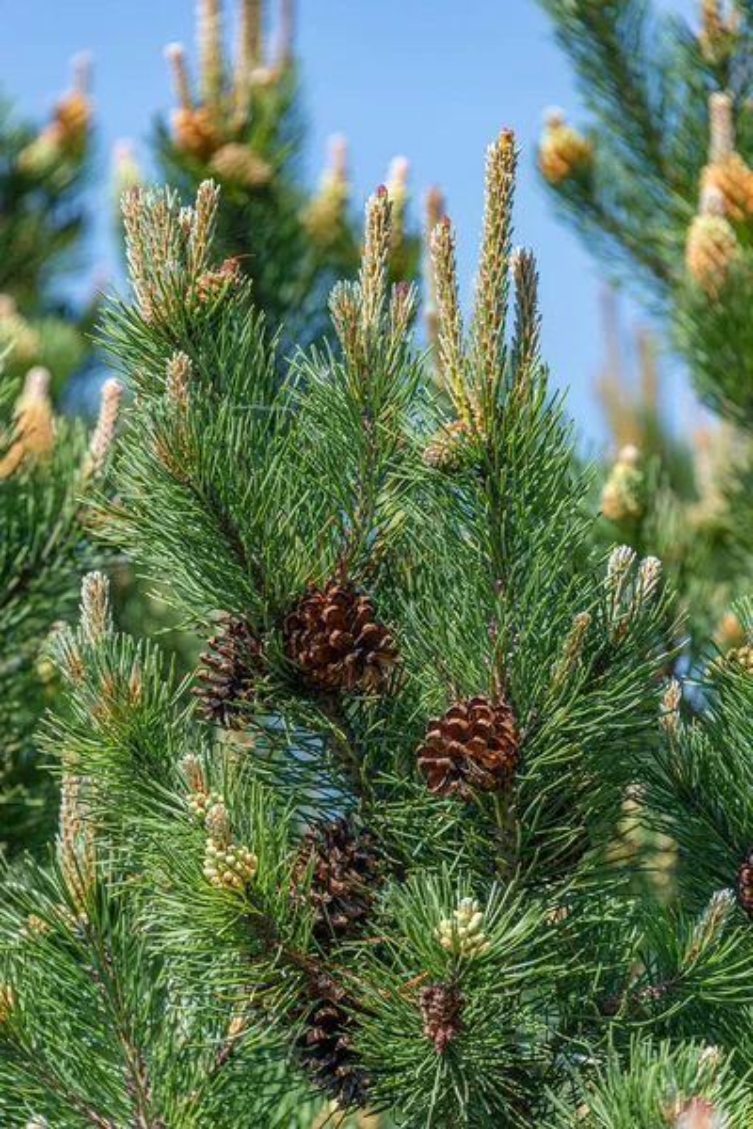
range to the pine bud at 492,273: 81.9 centimeters
the pine bud at 492,273 ↔ pixel 516,866 distance: 20.9 centimeters
pixel 170,285 depth (from camera): 85.7 centimeters
